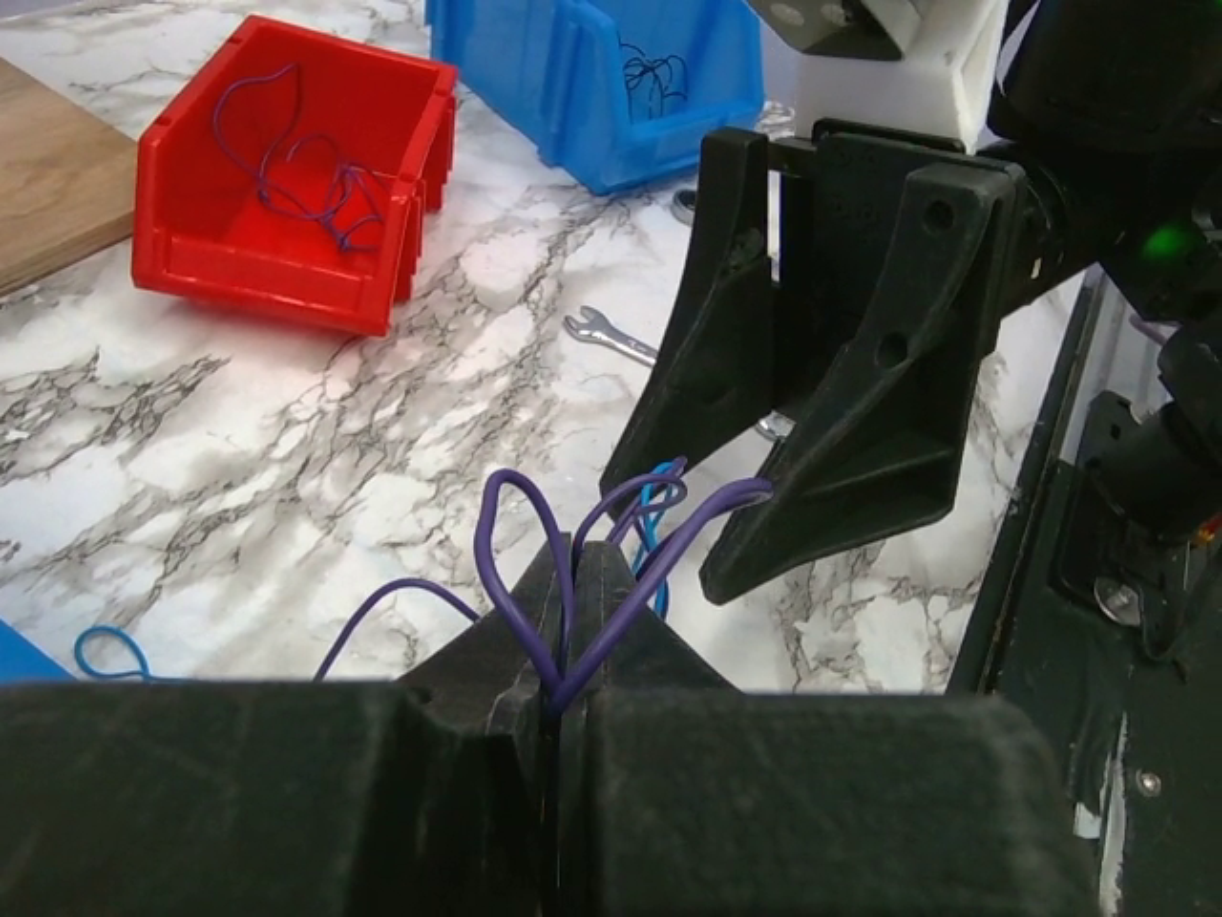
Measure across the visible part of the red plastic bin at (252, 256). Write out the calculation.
True size ≈ 17.0 cm
Opposite edges: (142, 138), (440, 207)
Apparent size = √((440 − 142)² + (207 − 138)²) = 306 px
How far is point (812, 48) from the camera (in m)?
0.203
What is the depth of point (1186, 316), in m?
0.260
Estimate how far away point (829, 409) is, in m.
0.195
